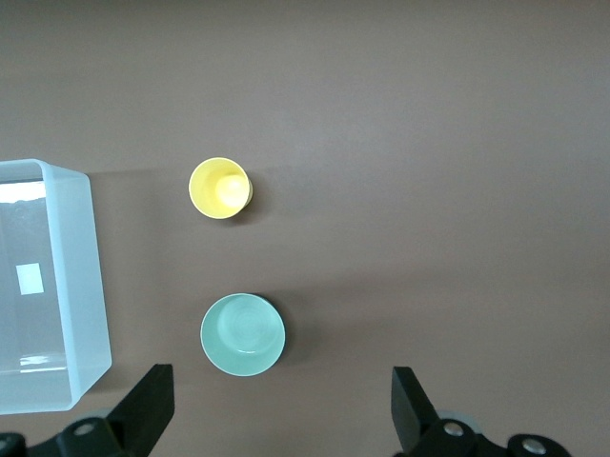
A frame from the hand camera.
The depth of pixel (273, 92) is 53 cm.
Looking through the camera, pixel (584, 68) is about 51 cm away.
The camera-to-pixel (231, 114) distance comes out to 53 cm.
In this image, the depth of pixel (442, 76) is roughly 52 cm.
